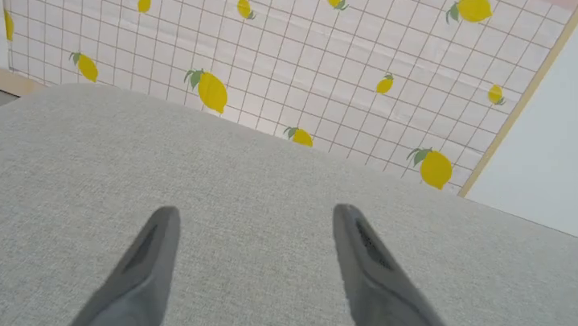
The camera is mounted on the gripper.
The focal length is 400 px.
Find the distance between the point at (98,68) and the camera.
100.6 cm
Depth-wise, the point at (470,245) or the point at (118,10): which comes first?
the point at (470,245)
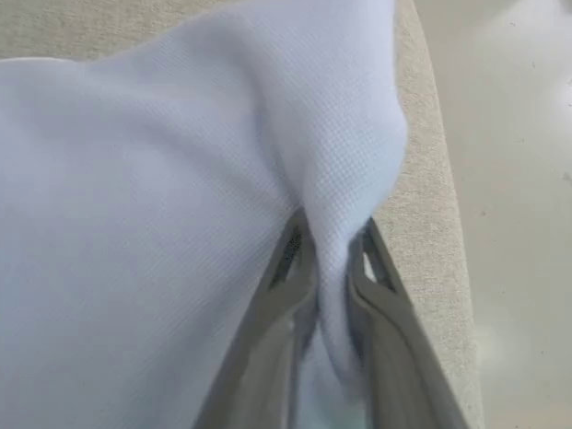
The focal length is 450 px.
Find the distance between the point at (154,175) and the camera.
12.9 cm
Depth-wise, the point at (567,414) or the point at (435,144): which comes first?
the point at (435,144)
